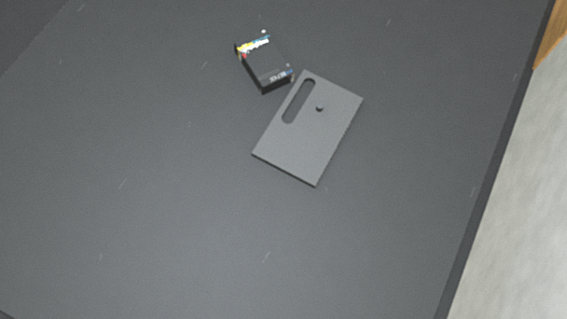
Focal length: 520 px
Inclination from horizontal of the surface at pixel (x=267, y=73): 0 degrees
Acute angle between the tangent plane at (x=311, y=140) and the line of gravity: 90 degrees
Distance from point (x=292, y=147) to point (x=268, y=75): 13 centimetres
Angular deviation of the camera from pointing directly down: 24 degrees
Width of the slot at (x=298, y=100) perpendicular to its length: 2 centimetres
